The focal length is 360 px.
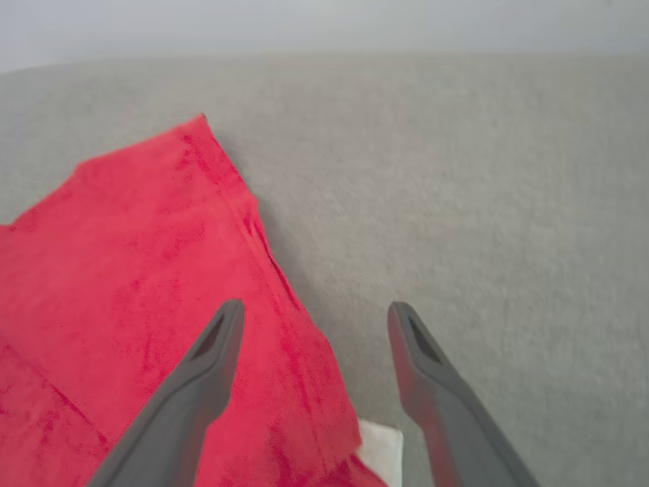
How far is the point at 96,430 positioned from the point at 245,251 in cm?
12.5

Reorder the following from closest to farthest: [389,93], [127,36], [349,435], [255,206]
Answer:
[349,435], [255,206], [389,93], [127,36]

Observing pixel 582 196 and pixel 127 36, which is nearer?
pixel 582 196

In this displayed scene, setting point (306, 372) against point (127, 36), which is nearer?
point (306, 372)

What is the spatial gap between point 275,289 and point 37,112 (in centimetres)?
39.6

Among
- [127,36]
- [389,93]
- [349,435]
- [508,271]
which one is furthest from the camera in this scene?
[127,36]

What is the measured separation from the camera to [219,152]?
261 millimetres

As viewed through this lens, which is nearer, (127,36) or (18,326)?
(18,326)

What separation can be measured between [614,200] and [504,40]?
304 millimetres

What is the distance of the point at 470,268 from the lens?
0.201 meters

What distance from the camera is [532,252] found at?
0.201 m

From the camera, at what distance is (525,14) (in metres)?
0.399

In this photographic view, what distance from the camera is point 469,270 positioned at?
0.660ft

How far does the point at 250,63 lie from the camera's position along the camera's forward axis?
35.4 cm

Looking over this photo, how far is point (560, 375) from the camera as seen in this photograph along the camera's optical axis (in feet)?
0.560

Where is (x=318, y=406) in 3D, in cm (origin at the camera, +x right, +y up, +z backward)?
(-0.3, -7.1, -15.9)

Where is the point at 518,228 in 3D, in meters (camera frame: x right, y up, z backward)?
(0.108, 0.008, -0.209)

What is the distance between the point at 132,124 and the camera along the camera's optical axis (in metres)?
0.332

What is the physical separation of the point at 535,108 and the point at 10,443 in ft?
1.266

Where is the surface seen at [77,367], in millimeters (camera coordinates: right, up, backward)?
(-144, -73, -205)

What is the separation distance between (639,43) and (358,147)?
1.217 feet

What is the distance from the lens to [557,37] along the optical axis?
41.0cm

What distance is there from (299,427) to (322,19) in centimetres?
47.3
